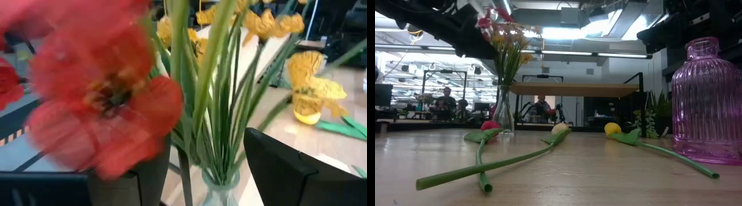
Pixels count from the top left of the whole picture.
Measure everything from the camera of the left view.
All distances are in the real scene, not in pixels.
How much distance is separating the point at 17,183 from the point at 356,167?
42.7 cm

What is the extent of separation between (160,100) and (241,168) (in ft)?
0.966

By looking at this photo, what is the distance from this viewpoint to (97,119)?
0.063 metres

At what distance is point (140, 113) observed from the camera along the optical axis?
67 mm

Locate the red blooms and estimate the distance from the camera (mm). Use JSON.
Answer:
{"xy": [98, 98], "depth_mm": 64}

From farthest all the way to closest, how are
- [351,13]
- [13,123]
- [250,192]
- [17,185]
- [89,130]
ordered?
1. [13,123]
2. [351,13]
3. [250,192]
4. [89,130]
5. [17,185]

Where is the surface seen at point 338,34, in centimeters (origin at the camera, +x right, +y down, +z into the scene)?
(47.9, -22.2, 57.4)

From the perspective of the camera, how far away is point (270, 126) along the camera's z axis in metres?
0.393

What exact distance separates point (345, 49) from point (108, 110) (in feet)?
2.370

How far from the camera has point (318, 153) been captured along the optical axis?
33.3 centimetres

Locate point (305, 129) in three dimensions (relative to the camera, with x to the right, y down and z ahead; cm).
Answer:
(24.7, 5.1, 37.9)

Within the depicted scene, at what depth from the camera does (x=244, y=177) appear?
1.010 feet

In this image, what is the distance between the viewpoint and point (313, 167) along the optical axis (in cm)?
6.1

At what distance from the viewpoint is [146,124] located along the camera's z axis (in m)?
0.067

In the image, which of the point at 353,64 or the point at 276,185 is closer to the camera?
the point at 276,185

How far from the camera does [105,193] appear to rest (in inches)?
1.62

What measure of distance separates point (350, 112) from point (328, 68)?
202 mm

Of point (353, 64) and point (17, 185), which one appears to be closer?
point (17, 185)
